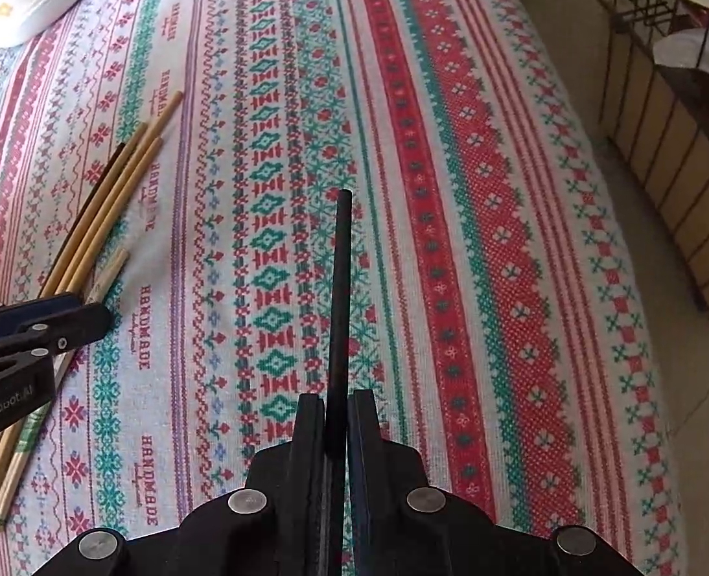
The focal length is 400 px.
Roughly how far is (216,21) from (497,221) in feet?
0.736

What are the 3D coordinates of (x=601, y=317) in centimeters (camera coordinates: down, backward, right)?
(1.1, -15.8, 9.1)

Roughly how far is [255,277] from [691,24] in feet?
1.130

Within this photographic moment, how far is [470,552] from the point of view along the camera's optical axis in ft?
0.220

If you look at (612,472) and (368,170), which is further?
(368,170)

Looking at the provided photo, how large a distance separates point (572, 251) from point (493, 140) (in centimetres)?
5.7

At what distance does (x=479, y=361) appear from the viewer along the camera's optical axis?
6.46 inches

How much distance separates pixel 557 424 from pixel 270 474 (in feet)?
0.348

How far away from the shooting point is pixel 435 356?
17.0cm

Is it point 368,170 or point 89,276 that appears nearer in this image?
point 368,170

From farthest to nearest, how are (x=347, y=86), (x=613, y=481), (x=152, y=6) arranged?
(x=152, y=6) → (x=347, y=86) → (x=613, y=481)

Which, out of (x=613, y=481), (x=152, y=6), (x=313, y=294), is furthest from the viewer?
(x=152, y=6)

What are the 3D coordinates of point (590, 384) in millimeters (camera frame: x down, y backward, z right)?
(34, -152, 83)

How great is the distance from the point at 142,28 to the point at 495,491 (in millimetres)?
359

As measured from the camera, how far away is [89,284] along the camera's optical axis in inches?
9.09

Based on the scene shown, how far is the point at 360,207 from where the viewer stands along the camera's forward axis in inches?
7.82

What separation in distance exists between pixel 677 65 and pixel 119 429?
424mm

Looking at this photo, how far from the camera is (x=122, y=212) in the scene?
0.785ft

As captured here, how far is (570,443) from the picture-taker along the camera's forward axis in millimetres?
148

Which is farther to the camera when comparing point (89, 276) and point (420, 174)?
point (89, 276)

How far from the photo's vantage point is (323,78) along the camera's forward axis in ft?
0.745

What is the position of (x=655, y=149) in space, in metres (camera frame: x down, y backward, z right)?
(-0.122, -0.355, 0.273)

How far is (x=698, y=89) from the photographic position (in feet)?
0.872
